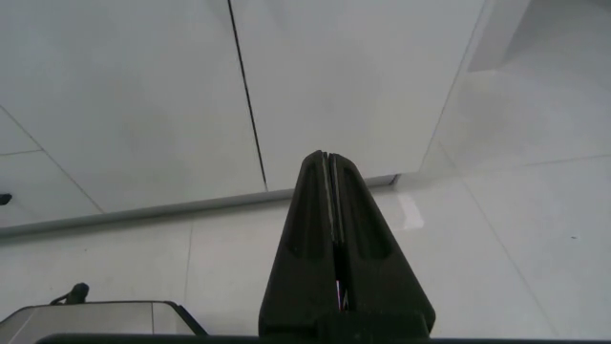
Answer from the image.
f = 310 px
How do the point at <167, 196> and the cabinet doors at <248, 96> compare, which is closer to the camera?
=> cabinet doors at <248, 96>
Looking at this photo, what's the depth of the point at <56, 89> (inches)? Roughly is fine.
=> 18
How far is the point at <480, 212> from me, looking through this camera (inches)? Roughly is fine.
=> 31
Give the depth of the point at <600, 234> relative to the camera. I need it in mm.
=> 745
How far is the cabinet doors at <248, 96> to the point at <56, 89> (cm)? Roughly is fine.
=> 28
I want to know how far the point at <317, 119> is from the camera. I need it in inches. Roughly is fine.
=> 22
